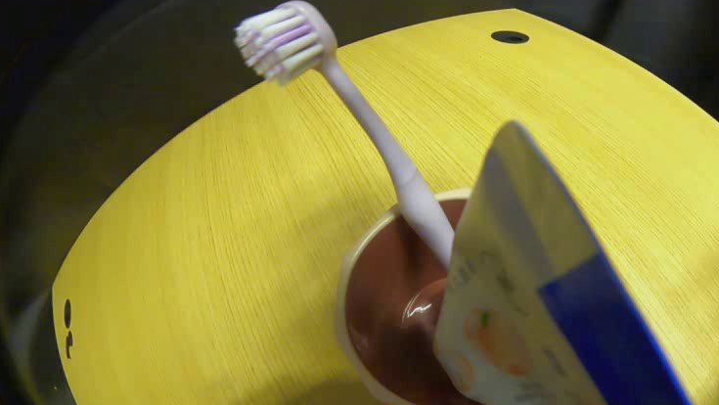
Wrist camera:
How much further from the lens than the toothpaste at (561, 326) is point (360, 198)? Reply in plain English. Relative to the camera, point (360, 198) is deeper than the toothpaste at (561, 326) by 220mm.
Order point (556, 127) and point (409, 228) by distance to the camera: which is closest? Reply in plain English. The nearer to the camera, of point (556, 127) and point (409, 228), is point (409, 228).
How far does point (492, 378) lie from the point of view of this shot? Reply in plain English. Looking through the camera, point (492, 378) is about 56mm away.
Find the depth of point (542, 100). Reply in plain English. The camera sees point (542, 100) at a depth of 269mm.
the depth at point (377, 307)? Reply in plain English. By my estimate, point (377, 307) is 115mm from the camera.
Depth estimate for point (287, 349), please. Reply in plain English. The z-distance from the camera to point (287, 349) is 202mm.
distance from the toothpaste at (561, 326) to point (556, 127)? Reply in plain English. The straight-line distance between the toothpaste at (561, 326) and point (556, 127) is 279mm.
